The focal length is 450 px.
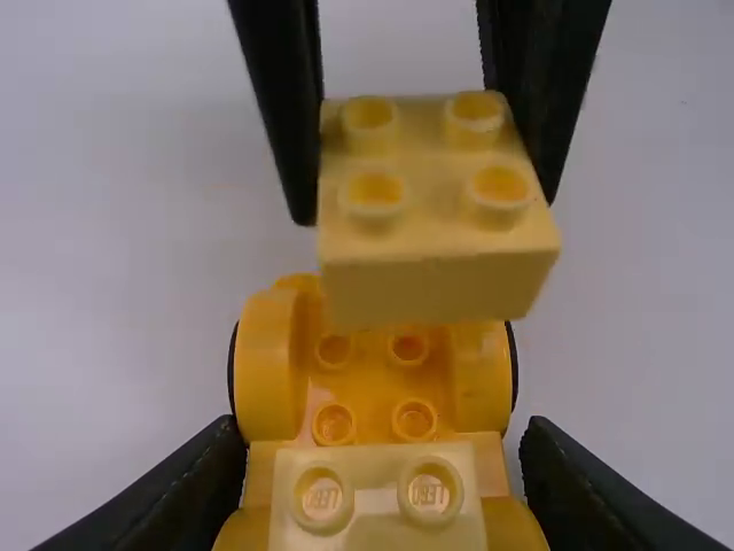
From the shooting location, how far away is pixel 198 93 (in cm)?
19.4

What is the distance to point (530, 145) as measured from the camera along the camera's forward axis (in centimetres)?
6.6

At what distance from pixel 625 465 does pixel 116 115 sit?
220 millimetres

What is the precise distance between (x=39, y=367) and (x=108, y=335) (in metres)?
0.02

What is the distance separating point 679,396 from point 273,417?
102mm

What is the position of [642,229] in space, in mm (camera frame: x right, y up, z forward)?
(87, 17, 146)

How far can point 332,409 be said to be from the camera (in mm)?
90

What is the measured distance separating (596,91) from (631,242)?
8.2 centimetres

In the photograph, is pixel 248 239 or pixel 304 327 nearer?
pixel 304 327

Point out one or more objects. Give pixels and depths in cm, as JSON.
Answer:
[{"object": "pale yellow brick", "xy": [379, 494], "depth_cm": 7.0}]

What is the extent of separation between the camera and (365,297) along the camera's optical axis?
0.07 meters

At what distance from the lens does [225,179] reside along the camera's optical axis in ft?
0.54

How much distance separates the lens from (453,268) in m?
0.06

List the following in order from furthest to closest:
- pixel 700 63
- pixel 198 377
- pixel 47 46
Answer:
pixel 47 46, pixel 700 63, pixel 198 377

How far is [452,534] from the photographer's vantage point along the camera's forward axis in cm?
6.7

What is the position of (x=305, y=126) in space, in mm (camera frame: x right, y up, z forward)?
(-10, 22, 64)

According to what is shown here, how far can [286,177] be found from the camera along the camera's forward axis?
0.07 meters

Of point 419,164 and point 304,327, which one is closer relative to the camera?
point 419,164
